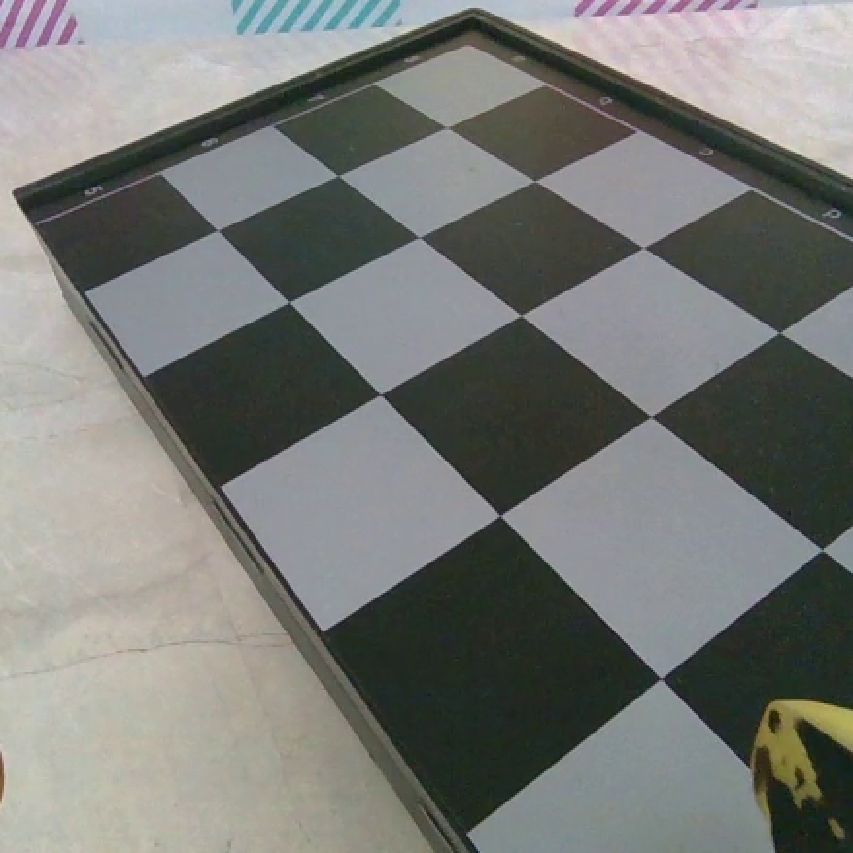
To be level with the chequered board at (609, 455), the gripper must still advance 6.9 centimetres.
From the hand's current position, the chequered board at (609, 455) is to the right.
